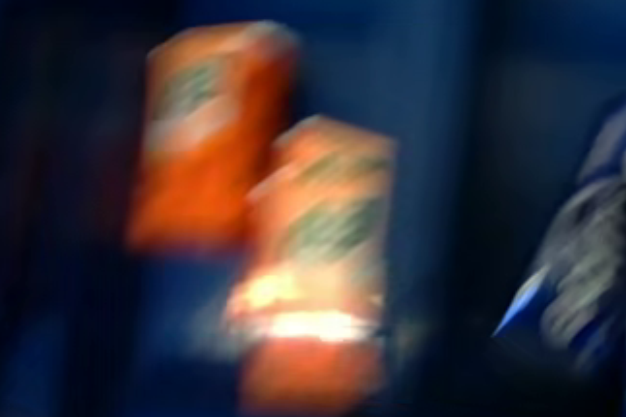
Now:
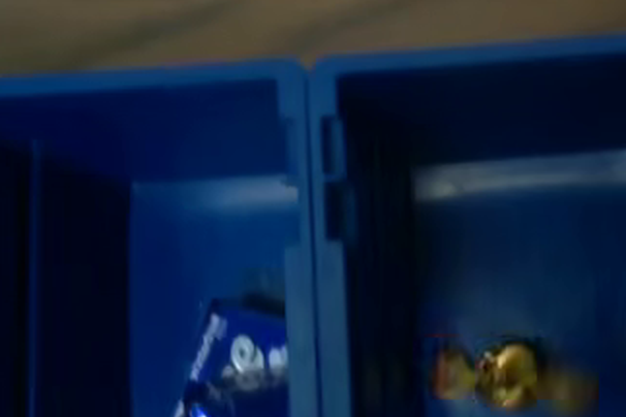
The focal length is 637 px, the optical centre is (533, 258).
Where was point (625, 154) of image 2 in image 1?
out of view
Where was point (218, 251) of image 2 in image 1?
[596, 48]
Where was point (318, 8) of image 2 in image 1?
out of view
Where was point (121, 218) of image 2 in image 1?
out of view
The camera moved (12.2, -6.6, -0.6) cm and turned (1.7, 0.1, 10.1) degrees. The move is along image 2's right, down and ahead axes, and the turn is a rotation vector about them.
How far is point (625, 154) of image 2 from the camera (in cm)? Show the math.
In image 1: out of view, so can't triangulate
Estimated depth ≈ 23.3 cm
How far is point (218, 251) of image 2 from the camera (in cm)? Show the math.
In image 1: (596, 48)
Lens distortion: small
With the camera's turn undone = (596, 48) rotated by (-1.7, -0.1, -10.1) degrees = (559, 61)
Disparity in x = 559 − 218 = 341 px
Pixels from centre = 559 − 533 = 26 px
Depth = (focal length × move right − pixels from centre × move ahead) ÷ disparity = (637 × 12.2 − 26 × (-0.6)) ÷ 341 = (7771.4 − (-15.6)) ÷ 341 = 7787 ÷ 341 = 22.8 cm
